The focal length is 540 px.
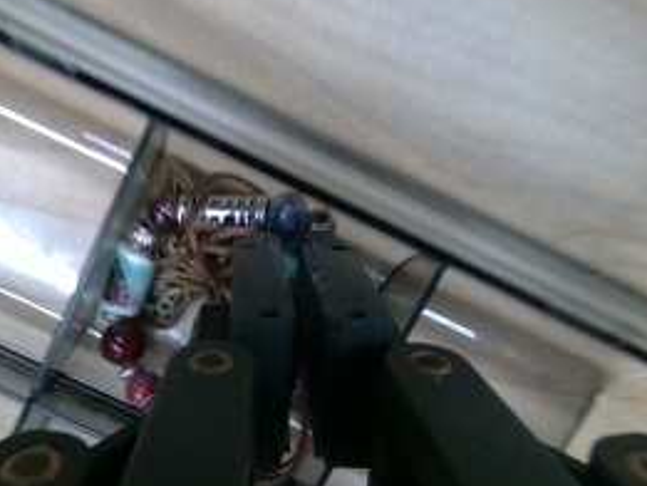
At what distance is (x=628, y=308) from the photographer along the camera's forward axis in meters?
0.14

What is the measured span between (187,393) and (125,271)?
0.208 feet

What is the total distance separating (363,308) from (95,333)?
0.07 meters

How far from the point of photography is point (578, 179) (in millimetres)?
132

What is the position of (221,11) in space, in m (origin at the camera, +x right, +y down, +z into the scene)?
(-0.022, -0.050, 0.116)

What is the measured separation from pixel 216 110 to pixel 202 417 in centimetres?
7.8

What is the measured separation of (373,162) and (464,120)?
2.2cm

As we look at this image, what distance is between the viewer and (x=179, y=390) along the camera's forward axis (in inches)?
2.49

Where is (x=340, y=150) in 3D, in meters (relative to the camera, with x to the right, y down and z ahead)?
(0.003, -0.021, 0.124)

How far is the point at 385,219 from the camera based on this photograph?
12.7 centimetres

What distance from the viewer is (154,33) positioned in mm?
114

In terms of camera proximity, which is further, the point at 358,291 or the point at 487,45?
the point at 487,45

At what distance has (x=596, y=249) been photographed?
0.14 m

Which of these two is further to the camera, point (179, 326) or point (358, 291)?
point (179, 326)

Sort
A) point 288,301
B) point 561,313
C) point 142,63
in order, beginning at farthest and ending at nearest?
point 561,313
point 142,63
point 288,301

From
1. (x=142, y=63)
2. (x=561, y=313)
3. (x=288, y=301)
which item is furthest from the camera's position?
(x=561, y=313)

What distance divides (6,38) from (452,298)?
0.384 ft

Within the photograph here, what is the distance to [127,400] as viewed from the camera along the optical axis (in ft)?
0.41

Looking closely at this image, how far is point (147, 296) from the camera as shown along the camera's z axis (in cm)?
12.0

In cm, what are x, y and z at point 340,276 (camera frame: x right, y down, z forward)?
(0.2, 0.5, 8.9)

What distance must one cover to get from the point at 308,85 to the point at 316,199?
25mm

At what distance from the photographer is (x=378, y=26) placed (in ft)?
0.40
